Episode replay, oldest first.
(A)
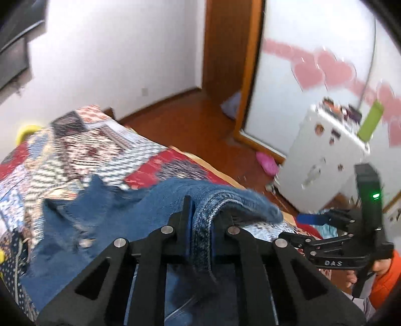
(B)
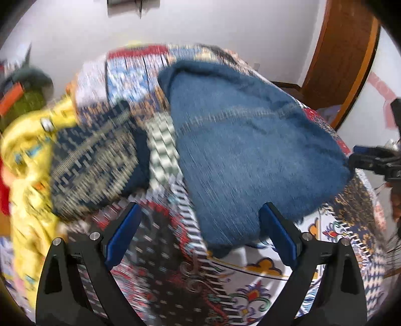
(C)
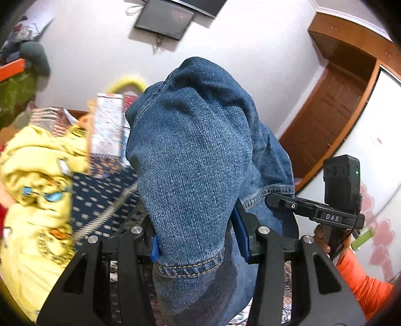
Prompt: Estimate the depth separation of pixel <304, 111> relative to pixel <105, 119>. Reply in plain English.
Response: The gap is 1327 mm.

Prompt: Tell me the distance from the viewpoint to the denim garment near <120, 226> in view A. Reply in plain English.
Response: Roughly 201 mm.

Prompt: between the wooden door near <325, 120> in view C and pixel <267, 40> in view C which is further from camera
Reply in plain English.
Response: That would be the wooden door near <325, 120> in view C.

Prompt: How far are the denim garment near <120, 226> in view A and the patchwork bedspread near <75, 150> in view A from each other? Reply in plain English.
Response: Around 340 mm, point to point.

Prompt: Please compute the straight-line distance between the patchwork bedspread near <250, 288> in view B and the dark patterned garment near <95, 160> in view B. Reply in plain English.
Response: Estimated: 295 mm.

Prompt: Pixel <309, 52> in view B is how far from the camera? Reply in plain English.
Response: Estimated at 1217 mm.

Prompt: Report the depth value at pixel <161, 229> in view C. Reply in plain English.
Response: I'd estimate 74 mm.

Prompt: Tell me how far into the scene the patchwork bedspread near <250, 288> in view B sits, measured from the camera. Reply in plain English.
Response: That's 110 mm.

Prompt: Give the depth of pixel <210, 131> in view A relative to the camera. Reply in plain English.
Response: It's roughly 1394 mm from the lens.

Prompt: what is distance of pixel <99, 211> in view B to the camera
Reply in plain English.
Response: Around 192 mm.

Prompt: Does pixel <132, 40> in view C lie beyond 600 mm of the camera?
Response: Yes.

